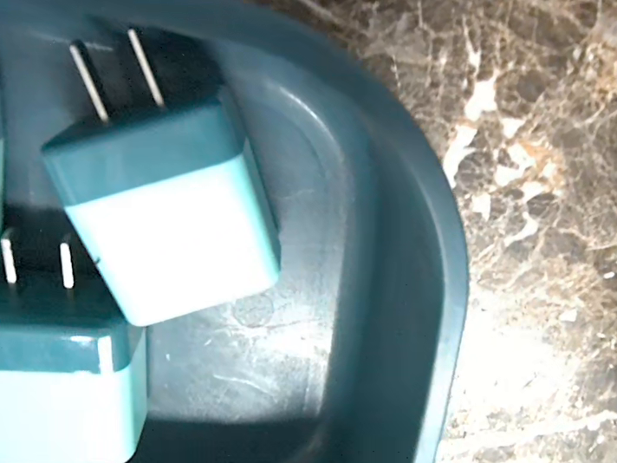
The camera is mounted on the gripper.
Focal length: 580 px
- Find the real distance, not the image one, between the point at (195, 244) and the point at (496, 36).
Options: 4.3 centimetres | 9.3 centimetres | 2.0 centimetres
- 9.3 centimetres
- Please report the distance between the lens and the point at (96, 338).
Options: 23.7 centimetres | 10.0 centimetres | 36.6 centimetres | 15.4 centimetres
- 15.4 centimetres
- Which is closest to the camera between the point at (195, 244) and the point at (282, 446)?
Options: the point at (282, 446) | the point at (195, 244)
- the point at (195, 244)
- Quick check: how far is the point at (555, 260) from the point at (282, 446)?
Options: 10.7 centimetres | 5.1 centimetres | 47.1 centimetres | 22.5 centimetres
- 10.7 centimetres
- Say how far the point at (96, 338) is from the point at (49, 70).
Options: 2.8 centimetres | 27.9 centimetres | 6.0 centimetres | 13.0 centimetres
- 6.0 centimetres
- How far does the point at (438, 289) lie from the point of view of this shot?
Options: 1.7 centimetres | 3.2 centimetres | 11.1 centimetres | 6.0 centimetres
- 11.1 centimetres
